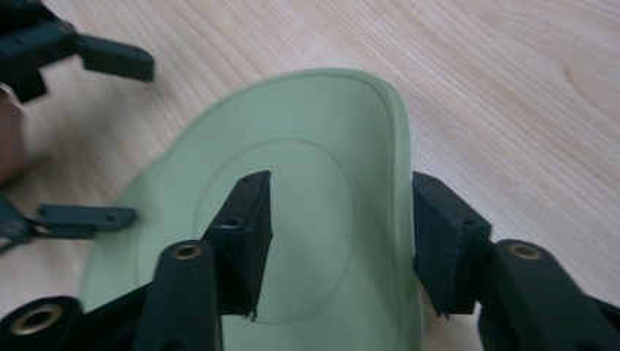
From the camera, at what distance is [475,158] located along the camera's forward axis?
146 mm

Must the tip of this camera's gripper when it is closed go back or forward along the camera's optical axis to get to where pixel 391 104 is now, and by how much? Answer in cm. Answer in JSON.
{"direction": "forward", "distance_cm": 2.0}

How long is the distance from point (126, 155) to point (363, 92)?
160 mm

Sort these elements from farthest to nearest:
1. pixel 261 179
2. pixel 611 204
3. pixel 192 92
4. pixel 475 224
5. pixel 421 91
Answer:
pixel 192 92 → pixel 421 91 → pixel 611 204 → pixel 261 179 → pixel 475 224

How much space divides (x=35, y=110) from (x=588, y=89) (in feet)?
1.181

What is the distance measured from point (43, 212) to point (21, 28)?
0.104 meters

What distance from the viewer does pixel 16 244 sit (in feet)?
0.458

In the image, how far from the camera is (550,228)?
130 millimetres

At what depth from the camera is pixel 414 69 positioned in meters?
0.169

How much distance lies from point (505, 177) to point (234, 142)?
130 millimetres

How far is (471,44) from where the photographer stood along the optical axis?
16.4 cm

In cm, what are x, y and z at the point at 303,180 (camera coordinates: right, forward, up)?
(-0.3, 14.2, -0.2)

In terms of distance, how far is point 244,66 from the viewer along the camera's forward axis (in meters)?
0.203

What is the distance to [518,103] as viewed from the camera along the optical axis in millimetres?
148

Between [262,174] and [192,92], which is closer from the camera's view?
[262,174]

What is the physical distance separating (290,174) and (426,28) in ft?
0.369

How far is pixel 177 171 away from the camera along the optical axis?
171 mm

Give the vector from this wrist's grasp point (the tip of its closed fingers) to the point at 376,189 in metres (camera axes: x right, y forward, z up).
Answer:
(0.016, 0.007, 0.001)

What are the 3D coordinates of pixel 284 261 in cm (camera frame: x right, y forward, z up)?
(-1.0, 12.7, -3.4)

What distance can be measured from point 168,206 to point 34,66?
0.103 meters

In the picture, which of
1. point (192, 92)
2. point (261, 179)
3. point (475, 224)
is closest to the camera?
point (475, 224)

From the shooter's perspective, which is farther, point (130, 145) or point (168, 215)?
point (130, 145)

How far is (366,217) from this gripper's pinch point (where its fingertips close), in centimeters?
1.6

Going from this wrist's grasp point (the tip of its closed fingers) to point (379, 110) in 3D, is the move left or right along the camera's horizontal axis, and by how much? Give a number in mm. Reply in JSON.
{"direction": "right", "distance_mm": 21}

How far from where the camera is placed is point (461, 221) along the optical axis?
0.071m

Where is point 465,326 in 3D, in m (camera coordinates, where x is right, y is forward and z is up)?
(0.063, 0.127, -0.061)

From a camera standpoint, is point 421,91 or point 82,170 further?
point 82,170
